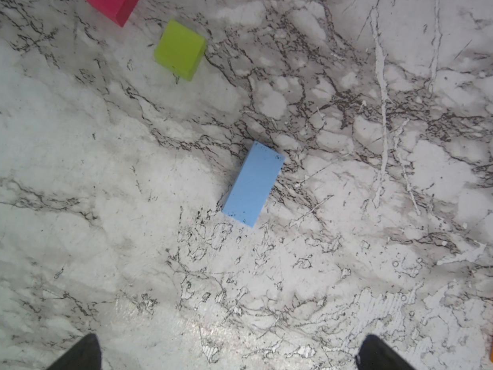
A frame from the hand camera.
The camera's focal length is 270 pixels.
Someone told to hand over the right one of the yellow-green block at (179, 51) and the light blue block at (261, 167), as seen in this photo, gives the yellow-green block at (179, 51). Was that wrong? Yes.
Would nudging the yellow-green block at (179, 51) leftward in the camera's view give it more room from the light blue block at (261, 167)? Yes.
